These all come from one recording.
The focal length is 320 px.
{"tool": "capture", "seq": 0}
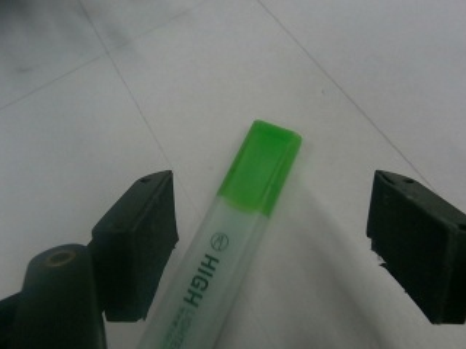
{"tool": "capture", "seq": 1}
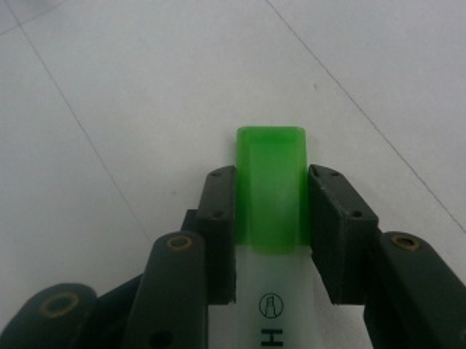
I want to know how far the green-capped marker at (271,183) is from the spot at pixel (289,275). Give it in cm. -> around 2.6 cm
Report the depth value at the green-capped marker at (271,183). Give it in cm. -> around 8.7 cm
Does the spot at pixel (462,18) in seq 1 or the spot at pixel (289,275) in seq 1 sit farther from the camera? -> the spot at pixel (462,18) in seq 1
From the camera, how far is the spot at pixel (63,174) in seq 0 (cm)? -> around 16.0 cm
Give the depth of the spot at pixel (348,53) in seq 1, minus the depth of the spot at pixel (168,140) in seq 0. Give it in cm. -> -3.3 cm
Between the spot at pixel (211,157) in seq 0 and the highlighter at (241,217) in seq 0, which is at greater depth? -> the spot at pixel (211,157) in seq 0
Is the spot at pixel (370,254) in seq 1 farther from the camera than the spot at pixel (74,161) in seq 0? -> no
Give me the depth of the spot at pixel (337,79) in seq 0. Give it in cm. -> around 16.0 cm
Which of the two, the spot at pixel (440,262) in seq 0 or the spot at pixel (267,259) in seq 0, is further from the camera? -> the spot at pixel (267,259) in seq 0
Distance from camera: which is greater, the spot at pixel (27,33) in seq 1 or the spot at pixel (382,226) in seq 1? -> the spot at pixel (27,33) in seq 1
